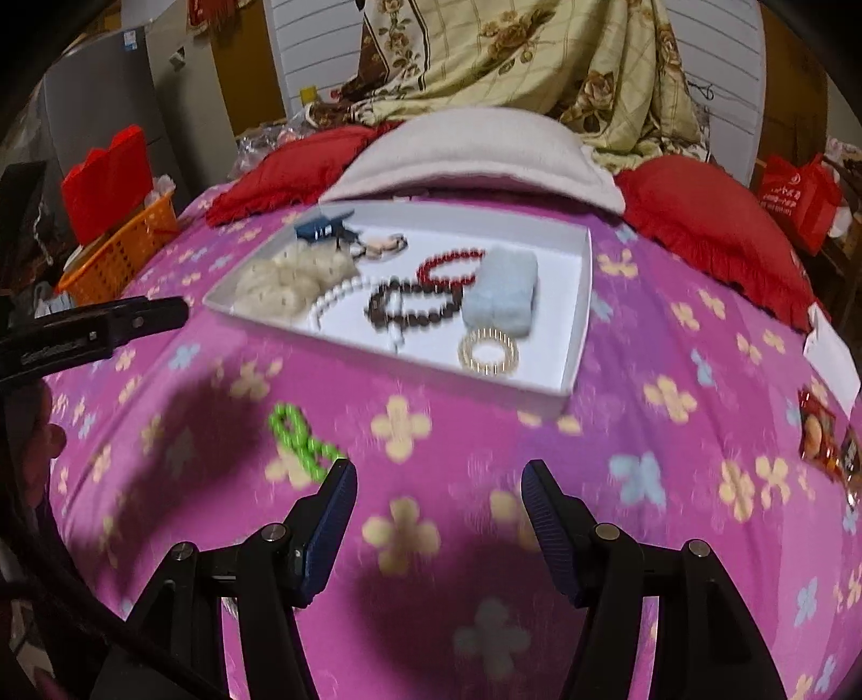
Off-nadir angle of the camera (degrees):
43
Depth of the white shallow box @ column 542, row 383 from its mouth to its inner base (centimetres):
2.9
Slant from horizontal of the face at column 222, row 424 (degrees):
0
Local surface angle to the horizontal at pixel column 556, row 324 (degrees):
0
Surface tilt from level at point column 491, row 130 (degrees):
18
